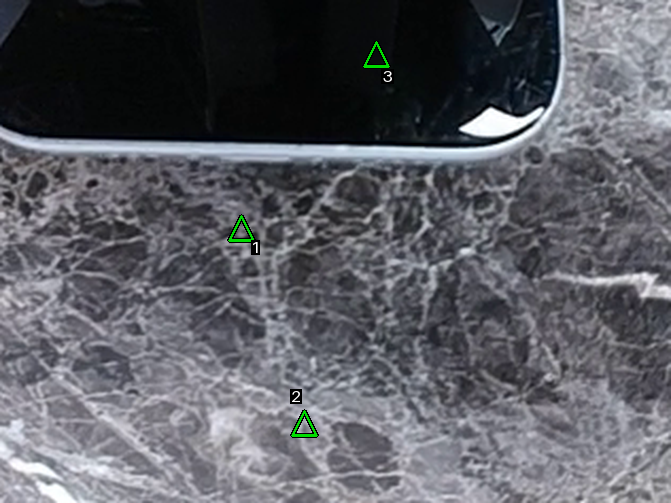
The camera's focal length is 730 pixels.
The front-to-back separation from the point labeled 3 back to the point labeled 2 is 0.071 m.
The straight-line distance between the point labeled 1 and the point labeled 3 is 0.065 m.
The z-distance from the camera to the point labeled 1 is 0.135 m.
